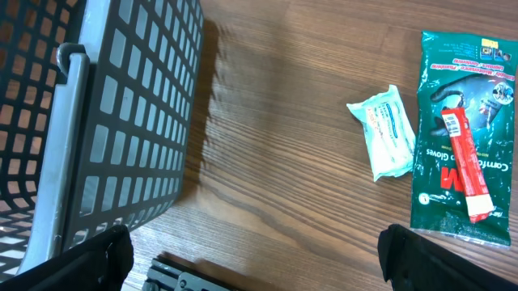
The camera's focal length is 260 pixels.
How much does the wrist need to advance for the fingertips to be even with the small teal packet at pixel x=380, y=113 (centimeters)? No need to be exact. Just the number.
27
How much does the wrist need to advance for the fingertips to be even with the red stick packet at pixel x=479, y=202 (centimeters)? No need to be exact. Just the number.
21
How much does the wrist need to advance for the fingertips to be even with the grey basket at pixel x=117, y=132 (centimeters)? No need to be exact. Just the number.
12
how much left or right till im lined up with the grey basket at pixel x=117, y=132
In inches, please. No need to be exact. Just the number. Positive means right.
-4
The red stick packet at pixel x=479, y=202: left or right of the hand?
right
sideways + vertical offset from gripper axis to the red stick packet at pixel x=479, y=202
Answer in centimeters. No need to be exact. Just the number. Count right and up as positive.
[29, -15]
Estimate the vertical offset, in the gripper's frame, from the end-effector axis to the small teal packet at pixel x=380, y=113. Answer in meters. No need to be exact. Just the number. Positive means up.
-0.05
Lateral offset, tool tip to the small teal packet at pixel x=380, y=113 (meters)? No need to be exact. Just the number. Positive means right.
0.17
